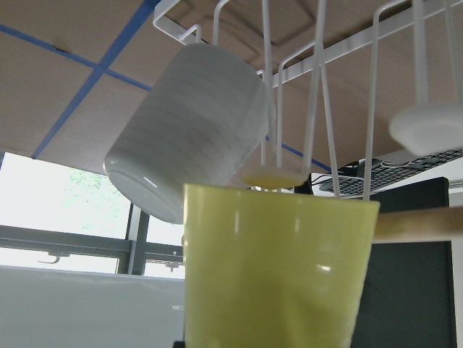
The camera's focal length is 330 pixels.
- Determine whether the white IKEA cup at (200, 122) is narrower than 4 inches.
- Yes
